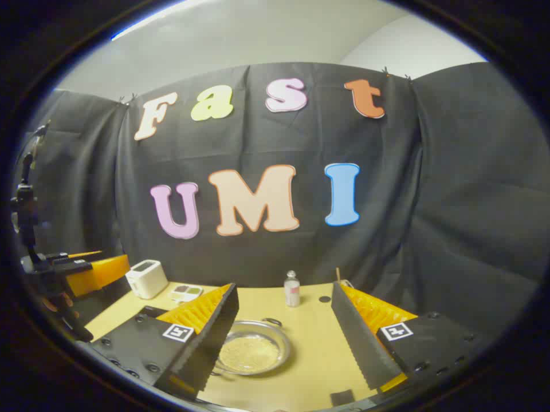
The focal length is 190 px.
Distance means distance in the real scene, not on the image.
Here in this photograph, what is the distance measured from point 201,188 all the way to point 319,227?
0.557m

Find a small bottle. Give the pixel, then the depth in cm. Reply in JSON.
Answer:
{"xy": [291, 290], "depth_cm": 64.6}

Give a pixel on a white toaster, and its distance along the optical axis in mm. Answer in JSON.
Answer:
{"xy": [146, 279], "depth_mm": 648}

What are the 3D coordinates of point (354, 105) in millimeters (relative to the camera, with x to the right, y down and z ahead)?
(373, -553, 696)

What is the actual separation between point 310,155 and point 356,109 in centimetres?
37.0

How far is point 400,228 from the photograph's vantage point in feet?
2.535

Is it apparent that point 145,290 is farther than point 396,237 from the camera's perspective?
No

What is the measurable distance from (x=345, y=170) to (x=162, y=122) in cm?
93.4

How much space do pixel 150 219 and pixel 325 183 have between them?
87.4 cm

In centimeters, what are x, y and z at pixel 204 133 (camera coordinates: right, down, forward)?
(-32.2, -37.5, 73.0)

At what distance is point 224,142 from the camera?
736 mm

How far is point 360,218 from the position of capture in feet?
2.564

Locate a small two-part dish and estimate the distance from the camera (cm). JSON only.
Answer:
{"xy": [187, 292], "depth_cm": 74.0}

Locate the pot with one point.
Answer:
[251,349]

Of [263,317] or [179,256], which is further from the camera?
[179,256]

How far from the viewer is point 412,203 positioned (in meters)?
0.736

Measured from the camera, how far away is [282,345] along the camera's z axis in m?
0.409

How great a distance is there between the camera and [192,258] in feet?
2.665

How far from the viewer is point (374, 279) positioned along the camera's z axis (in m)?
0.834

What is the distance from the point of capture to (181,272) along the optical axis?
825 millimetres
